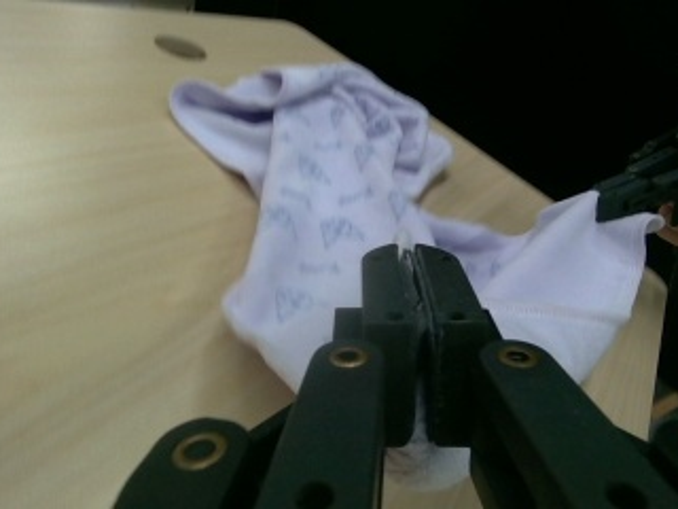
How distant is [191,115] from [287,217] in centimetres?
15.6

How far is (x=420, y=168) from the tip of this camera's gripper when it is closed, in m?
0.327

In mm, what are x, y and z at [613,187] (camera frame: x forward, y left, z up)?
(332, -206, 50)

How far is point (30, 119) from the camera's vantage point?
11.86 inches

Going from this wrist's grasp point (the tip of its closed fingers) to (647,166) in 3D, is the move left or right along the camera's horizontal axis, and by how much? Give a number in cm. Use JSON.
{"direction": "right", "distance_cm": 22.2}

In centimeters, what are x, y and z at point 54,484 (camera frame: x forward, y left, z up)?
(16.4, 9.9, -8.0)

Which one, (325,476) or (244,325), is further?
(244,325)

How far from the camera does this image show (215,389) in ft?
0.691

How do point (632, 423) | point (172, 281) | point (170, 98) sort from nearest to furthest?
point (172, 281) → point (632, 423) → point (170, 98)

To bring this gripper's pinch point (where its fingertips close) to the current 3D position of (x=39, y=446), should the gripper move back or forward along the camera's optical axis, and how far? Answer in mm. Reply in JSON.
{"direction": "forward", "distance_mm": 58}

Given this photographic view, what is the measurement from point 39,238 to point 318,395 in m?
0.230

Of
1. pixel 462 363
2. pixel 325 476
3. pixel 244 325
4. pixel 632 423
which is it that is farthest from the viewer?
pixel 632 423

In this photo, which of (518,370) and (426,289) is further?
(426,289)

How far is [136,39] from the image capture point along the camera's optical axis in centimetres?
44.0

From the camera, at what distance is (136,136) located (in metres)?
0.329

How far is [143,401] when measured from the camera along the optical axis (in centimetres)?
19.5

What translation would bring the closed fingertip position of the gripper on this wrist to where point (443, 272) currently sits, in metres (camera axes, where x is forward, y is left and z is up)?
(-0.017, -0.006, 0.004)

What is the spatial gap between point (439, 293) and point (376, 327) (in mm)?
16

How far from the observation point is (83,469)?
17.0 centimetres

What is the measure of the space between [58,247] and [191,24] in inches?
14.89

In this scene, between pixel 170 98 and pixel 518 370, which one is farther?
pixel 170 98

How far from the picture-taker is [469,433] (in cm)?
7.8

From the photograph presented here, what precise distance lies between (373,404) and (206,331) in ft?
0.608

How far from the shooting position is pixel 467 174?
50.0 cm

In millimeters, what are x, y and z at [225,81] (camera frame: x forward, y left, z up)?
(445, 108, 165)

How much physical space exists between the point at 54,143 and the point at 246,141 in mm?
126

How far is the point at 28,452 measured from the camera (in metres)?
0.168
